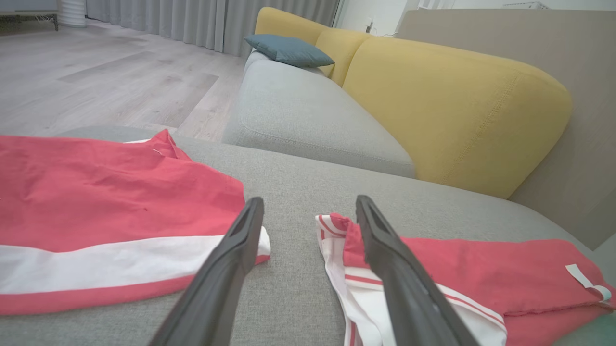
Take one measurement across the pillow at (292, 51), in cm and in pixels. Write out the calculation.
Actual size ≈ 64.2 cm
Opposite edges: (245, 38), (333, 62)
Size in pixels = √((333 - 245)² + (62 - 38)²) = 91 px
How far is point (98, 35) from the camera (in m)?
2.181
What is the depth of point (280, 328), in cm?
17.3
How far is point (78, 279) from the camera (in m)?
0.155
